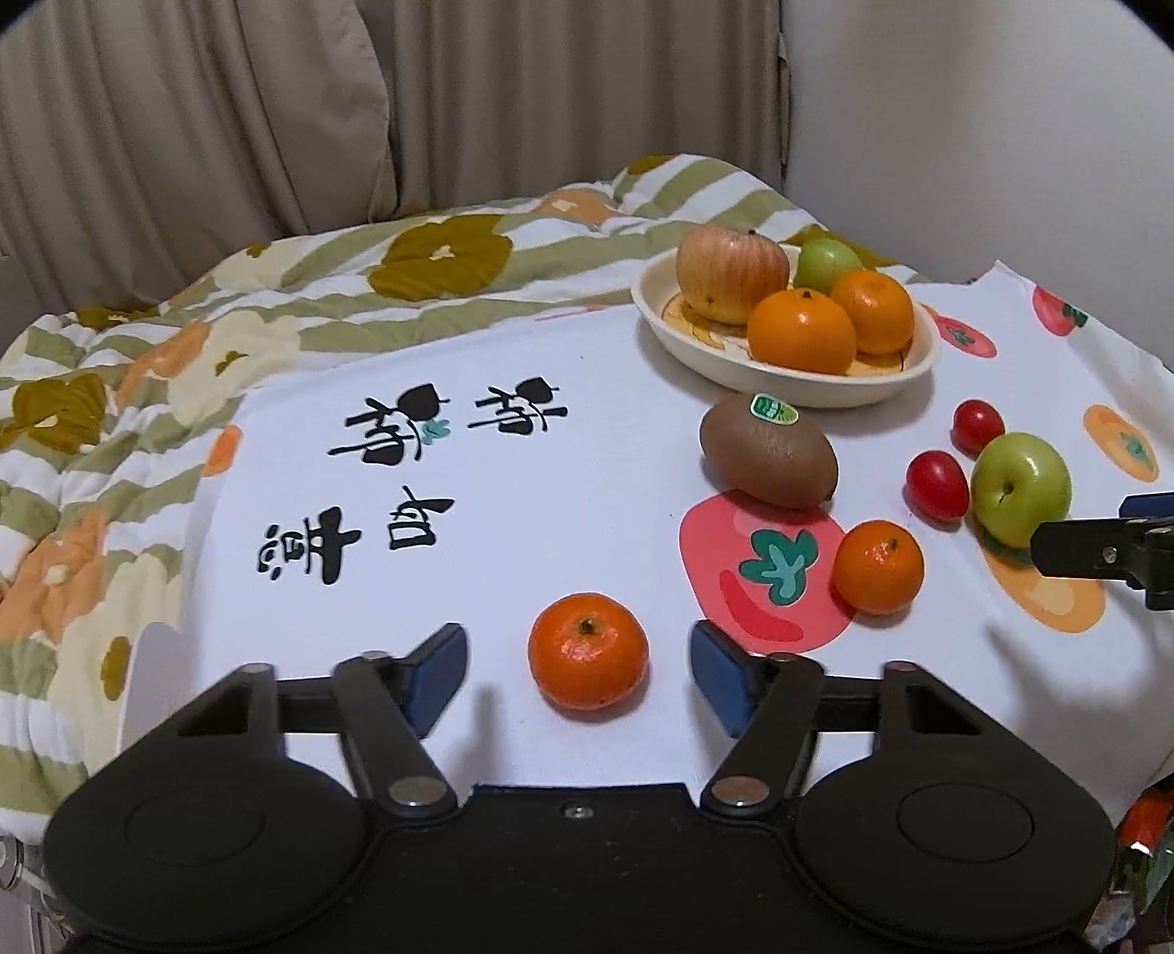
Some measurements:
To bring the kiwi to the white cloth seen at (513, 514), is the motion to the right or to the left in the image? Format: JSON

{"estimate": "left"}

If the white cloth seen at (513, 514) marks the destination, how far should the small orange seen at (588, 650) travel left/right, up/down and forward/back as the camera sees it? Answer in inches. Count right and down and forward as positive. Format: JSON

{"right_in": -1, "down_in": -2, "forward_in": 3}

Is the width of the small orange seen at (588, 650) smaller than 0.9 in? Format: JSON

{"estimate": false}

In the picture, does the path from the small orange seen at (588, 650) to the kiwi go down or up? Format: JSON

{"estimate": "up"}

